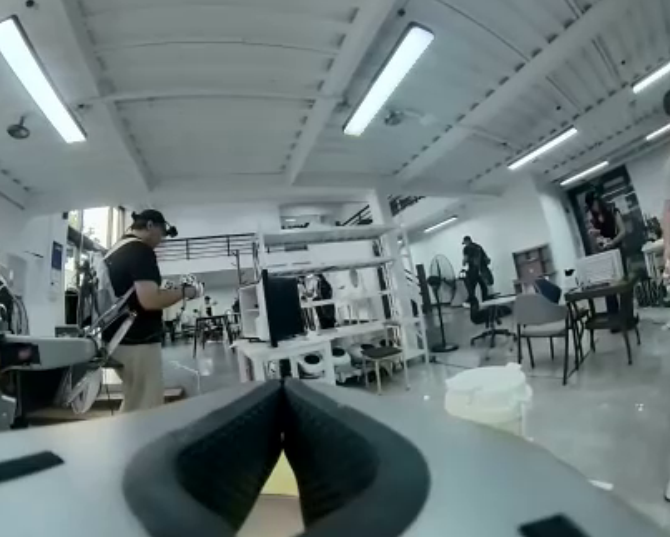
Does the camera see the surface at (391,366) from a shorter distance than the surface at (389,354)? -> no
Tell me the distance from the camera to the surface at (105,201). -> 2.31 m
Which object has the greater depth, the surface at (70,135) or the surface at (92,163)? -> the surface at (92,163)
